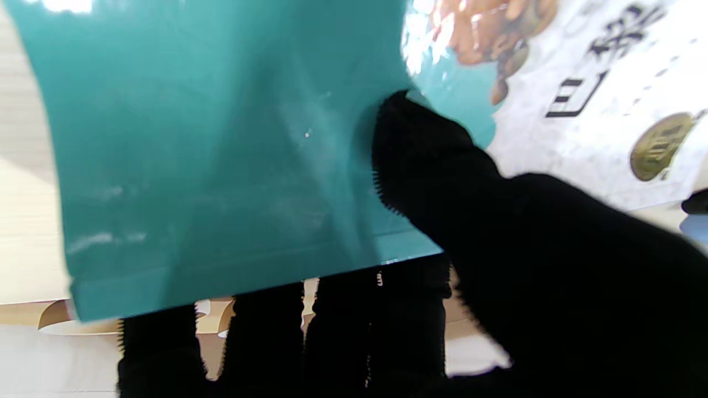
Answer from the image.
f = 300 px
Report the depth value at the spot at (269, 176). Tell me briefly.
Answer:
Maybe 0.089 meters.
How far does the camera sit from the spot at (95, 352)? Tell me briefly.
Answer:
Estimated at 0.409 meters.
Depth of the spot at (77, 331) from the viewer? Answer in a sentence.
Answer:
That's 0.412 meters.
